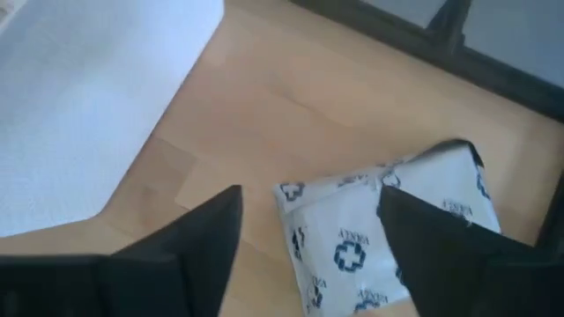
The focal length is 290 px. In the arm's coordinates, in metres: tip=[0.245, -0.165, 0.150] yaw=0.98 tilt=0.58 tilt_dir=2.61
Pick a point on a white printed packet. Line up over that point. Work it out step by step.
White printed packet: at (347, 271)
Spot straight below the gripper: (301, 215)
Gap right in the image ≈ 0.034 m
Gap up in the image ≈ -0.042 m
Image right, in the arm's axes = (cos(yaw), sin(yaw)) = (cos(0.98), sin(0.98)) = (0.557, 0.830)
Image up, in the arm's axes = (-sin(yaw), cos(yaw)) = (-0.830, 0.557)
Move = gap right · image right + gap up · image up = 0.034 · (0.557, 0.830) + (-0.042) · (-0.830, 0.557) = (0.054, 0.005) m
Goal = tip + move = (0.245, -0.165) + (0.054, 0.005) = (0.299, -0.160) m
Distance to move = √(0.054² + 0.005²) = 0.054 m
Already lined up (within 0.02 m)? 0.054 ≥ 0.02, so no
